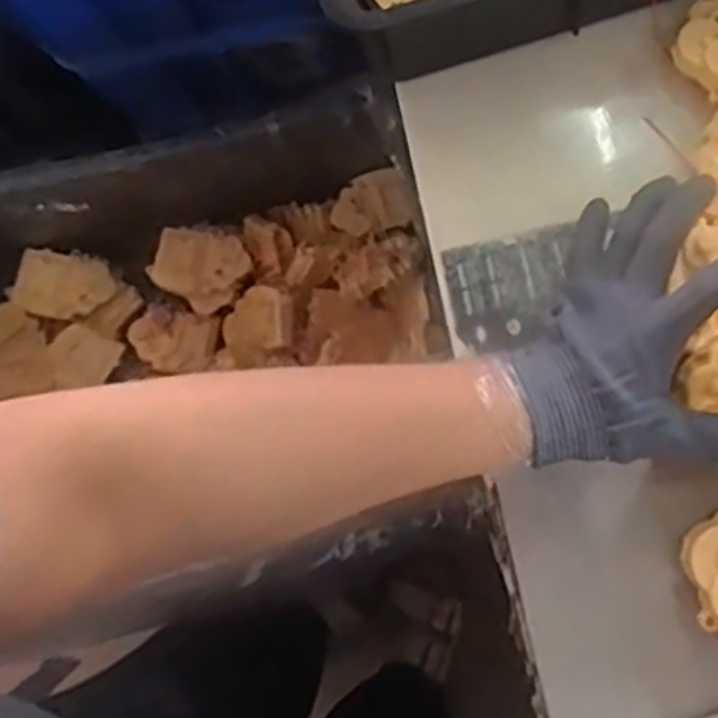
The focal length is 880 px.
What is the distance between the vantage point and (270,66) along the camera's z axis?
0.991 m

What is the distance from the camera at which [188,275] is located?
101.4 cm

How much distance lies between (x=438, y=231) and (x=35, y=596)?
0.906ft

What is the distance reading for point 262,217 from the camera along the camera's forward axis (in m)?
1.052

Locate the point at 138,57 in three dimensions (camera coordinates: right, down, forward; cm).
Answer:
(-22.6, -31.4, 91.8)

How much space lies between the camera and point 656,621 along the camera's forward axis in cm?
47.4

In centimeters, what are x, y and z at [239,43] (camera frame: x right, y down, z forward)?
(-12.6, -33.2, 91.0)

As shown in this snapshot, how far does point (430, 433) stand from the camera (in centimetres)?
39.2

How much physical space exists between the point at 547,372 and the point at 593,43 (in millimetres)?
224

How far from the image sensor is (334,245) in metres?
0.984

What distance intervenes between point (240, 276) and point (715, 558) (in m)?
0.680

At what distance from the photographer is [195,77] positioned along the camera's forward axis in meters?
0.974

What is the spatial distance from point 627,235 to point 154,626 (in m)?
0.575

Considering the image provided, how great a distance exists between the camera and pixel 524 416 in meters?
0.419

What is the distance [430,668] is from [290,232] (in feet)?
1.876

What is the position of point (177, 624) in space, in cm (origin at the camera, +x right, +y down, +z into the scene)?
(-14.7, 21.9, 87.5)

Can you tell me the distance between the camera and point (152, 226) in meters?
1.063

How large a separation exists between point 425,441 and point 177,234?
2.251ft
